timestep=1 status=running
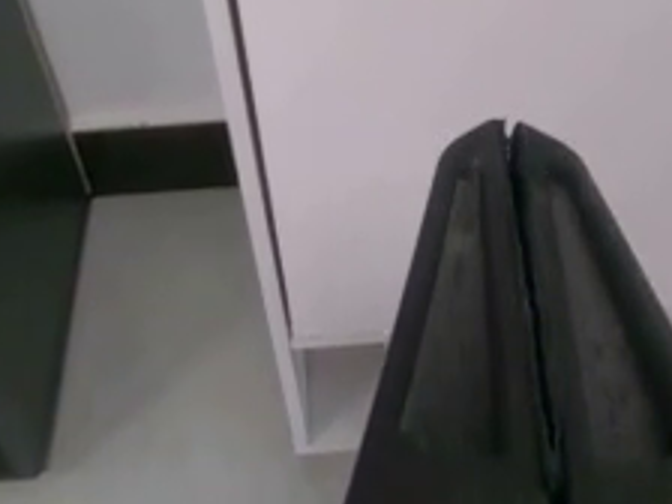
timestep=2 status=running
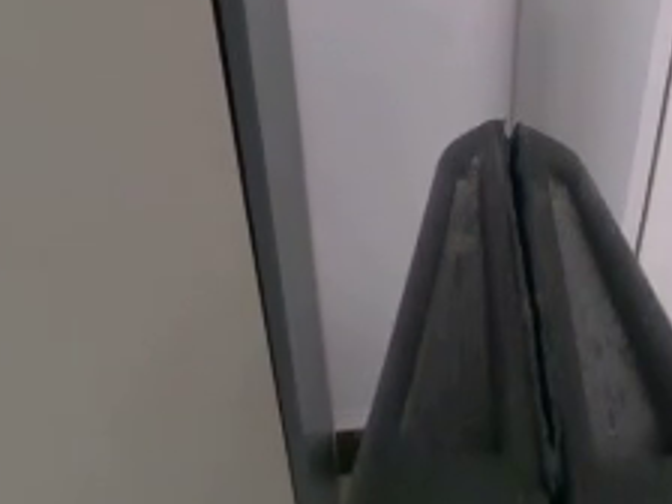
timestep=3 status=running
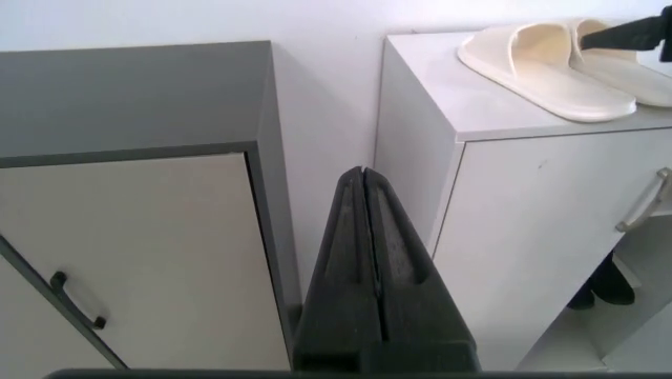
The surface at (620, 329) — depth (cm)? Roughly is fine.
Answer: It's about 54 cm away.
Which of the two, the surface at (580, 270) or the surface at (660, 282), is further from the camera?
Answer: The surface at (660, 282) lies farther out.
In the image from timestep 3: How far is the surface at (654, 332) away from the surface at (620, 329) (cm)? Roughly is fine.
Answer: Just about 6 cm.
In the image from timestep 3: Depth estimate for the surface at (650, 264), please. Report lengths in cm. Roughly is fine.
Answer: It's 49 cm away.
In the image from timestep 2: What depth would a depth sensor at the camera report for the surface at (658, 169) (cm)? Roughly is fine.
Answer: About 35 cm from the camera.
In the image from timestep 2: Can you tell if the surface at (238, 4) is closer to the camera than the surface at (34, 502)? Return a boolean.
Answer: True
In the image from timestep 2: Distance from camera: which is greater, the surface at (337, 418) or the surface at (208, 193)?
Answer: The surface at (337, 418) is deeper.
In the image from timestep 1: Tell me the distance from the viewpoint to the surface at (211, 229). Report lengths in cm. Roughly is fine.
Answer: It's about 64 cm away.
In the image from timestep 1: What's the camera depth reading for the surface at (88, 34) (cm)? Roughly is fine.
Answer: The camera is 57 cm from the surface at (88, 34).
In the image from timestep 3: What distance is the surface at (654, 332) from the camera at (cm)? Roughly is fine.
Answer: Around 49 cm.
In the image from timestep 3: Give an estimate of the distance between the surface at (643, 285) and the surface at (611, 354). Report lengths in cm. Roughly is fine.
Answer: Close to 15 cm.
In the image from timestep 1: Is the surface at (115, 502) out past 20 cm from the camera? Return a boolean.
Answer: True
